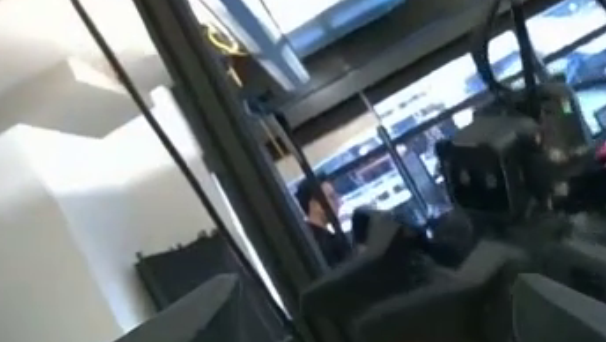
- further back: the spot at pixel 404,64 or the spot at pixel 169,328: The spot at pixel 404,64
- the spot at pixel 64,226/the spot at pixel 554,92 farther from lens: The spot at pixel 64,226
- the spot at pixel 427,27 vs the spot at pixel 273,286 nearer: The spot at pixel 273,286
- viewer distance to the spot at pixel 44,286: 344 cm
